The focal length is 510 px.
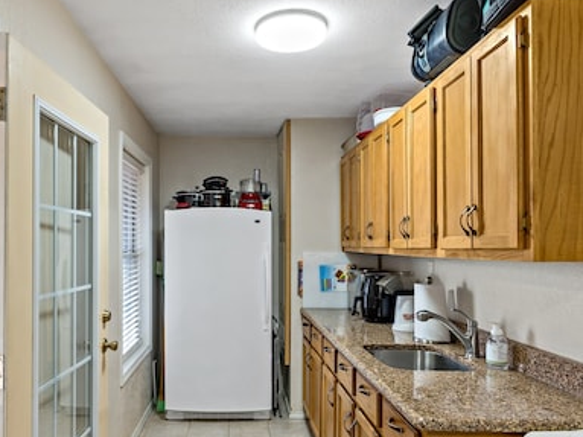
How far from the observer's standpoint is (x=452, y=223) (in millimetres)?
2059

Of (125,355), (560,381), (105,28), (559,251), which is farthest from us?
(125,355)

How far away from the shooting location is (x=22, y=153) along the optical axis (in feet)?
4.82

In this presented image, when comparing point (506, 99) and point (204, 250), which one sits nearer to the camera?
point (506, 99)

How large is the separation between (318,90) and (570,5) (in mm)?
1887

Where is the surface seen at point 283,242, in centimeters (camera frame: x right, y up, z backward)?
(-7, -21, -428)

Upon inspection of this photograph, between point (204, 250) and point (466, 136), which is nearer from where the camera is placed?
point (466, 136)

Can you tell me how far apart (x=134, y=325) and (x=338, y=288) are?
163 cm

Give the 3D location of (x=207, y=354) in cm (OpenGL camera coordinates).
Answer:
(-66, -107, -388)

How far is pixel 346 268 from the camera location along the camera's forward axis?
4042mm

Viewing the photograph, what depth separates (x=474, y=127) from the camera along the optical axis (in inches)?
72.6

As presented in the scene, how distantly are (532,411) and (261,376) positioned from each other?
2592 millimetres

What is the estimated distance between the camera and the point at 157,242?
4.52 meters

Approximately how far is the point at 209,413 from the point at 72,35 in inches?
116

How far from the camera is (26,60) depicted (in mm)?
1506

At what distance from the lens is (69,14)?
2.11 m

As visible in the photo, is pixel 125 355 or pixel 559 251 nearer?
pixel 559 251

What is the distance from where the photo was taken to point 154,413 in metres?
4.02

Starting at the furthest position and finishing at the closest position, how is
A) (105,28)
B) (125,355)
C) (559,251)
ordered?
(125,355), (105,28), (559,251)

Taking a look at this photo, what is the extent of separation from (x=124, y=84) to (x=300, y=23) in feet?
4.55

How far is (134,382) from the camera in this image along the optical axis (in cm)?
348

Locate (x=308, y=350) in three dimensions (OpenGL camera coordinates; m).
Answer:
(0.12, -1.00, -3.79)

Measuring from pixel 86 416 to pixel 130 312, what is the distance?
1712mm
